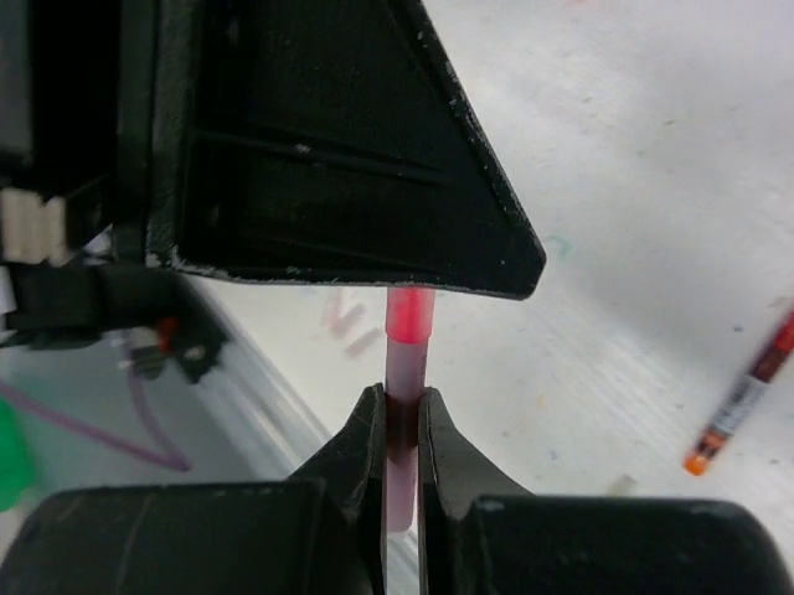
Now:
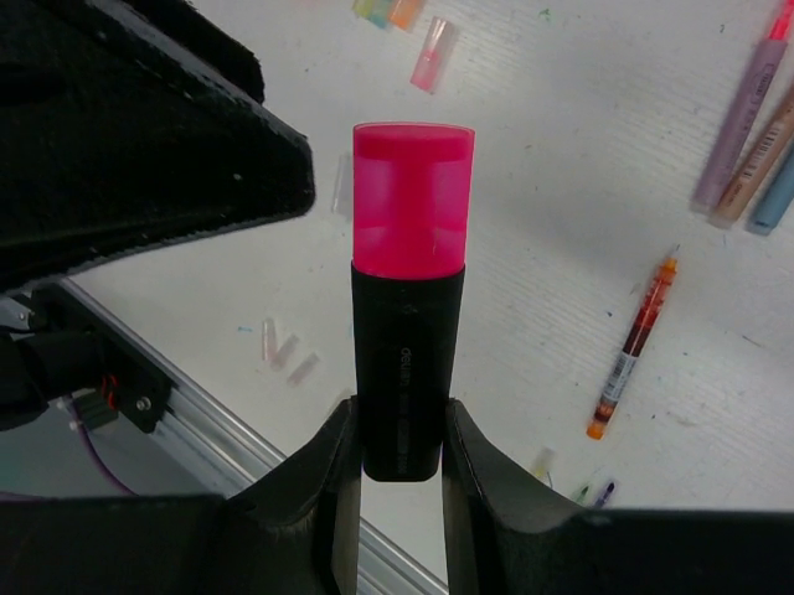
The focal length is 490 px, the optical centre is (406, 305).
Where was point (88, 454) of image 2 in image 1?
[131, 396]
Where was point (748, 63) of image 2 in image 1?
out of view
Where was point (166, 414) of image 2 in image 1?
[213, 368]
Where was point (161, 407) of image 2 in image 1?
[210, 360]
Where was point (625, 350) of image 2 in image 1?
[753, 373]
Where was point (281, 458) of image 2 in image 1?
[321, 433]
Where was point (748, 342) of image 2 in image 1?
out of view
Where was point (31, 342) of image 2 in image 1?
[101, 270]
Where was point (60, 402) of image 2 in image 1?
[115, 337]
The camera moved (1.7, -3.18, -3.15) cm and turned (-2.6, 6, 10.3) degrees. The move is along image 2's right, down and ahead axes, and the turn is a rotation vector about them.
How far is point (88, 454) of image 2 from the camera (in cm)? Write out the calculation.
In image 1: (131, 396)
Lens distortion: small
Without the rotation = (131, 396) rotated by (2.6, -6, -10.3) degrees = (83, 433)
Shift in y = 433 − 454 = -21 px
Pixels from centre = 433 − 305 = 128 px
Depth = (focal length × move down − pixels from centre × move ahead) ÷ shift = (490 × (-3.18) − 128 × (-3.15)) ÷ (-21) = (-1558.2 − (-403.2)) ÷ (-21) = -1155 ÷ (-21) = 55.0 cm
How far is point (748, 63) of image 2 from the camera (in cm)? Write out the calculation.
In image 1: out of view, so can't triangulate
Depth by eye ≈ 23.0 cm
